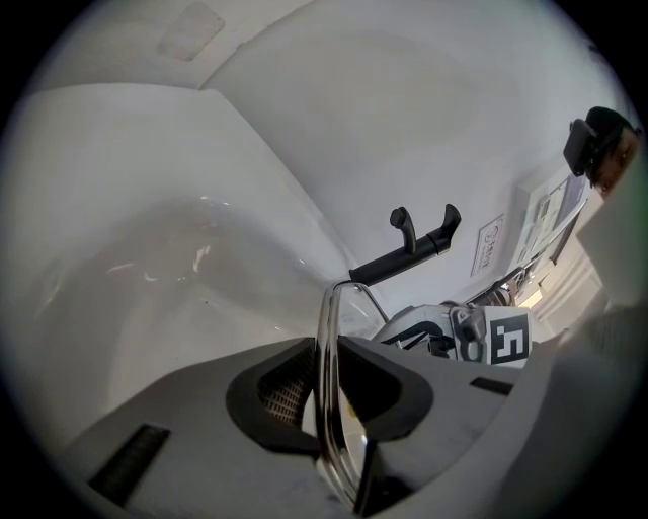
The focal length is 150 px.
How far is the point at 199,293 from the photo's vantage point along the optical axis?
13.9 centimetres

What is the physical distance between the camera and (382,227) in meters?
0.306

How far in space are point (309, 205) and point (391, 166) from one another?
0.161 metres

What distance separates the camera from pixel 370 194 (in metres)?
0.261

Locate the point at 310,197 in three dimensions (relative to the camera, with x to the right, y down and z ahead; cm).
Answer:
(-2.4, -10.9, 25.3)

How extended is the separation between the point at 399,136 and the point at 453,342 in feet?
1.050

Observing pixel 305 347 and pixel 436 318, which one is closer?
pixel 305 347

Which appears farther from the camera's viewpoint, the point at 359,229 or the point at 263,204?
the point at 359,229

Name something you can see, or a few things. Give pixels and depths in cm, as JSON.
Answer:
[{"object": "faucet", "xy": [410, 248], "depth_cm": 23.5}]

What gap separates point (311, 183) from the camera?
0.241m

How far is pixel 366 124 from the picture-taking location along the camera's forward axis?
185 millimetres

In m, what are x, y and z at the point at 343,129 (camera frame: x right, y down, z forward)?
(0.030, -0.198, 0.189)

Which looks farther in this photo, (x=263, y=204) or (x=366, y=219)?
(x=366, y=219)

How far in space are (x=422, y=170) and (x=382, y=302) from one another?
0.375m

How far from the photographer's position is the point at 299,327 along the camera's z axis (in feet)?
0.779

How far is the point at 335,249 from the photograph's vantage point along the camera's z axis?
0.269 meters

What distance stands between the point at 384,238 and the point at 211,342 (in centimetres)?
35.1

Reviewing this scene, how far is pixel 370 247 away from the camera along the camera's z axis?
0.335m
